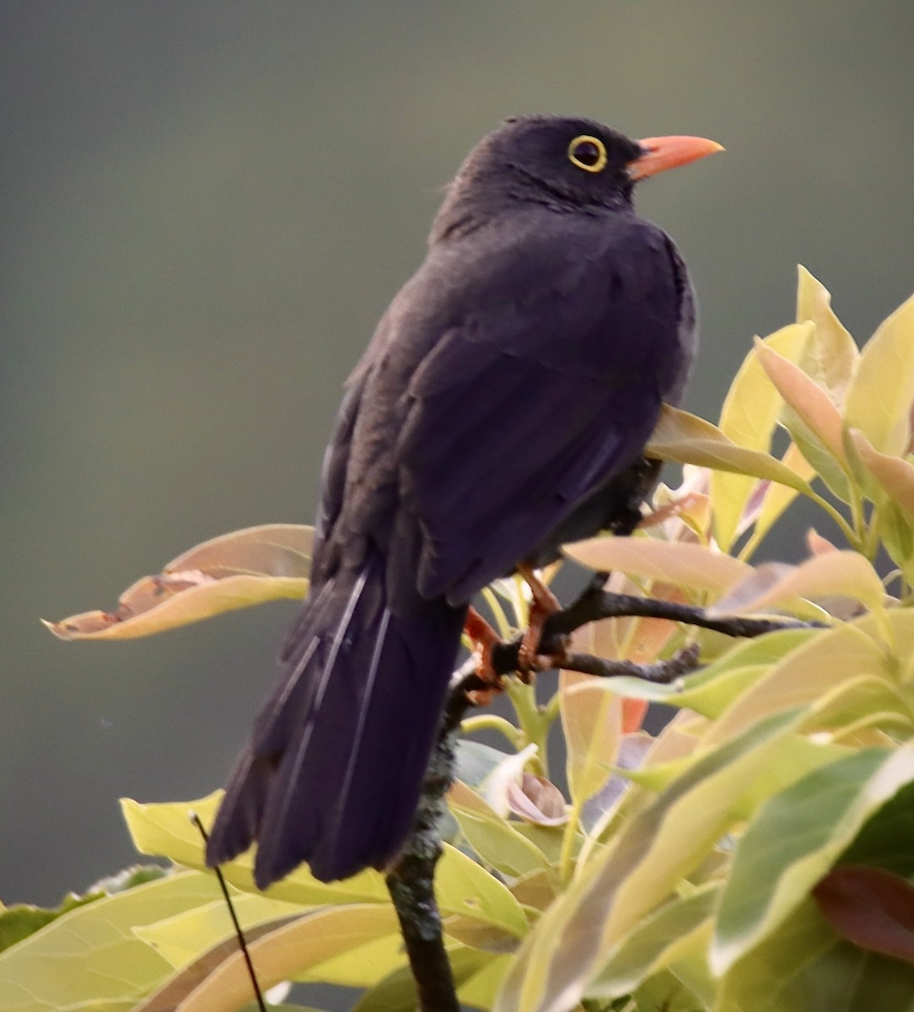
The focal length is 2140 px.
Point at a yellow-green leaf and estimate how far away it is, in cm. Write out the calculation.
Location: (205, 585)
Edges: (56, 636), (309, 546)
Size in the image = sqrt((309 - 56)^2 + (636 - 546)^2) = 269 px
Real size: about 6.9 cm
Depth = focal length * real size / size in the image = 2140 * 6.9 / 269 = 54.9 cm
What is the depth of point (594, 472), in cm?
64.4
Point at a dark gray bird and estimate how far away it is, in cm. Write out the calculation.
Location: (462, 475)
Edges: (261, 887), (620, 135)
Size in the image = sqrt((620 - 261)^2 + (887 - 135)^2) = 833 px
Real size: about 24.7 cm
Depth = focal length * real size / size in the image = 2140 * 24.7 / 833 = 63.5 cm
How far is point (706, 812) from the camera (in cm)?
40.2
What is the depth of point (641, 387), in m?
0.683
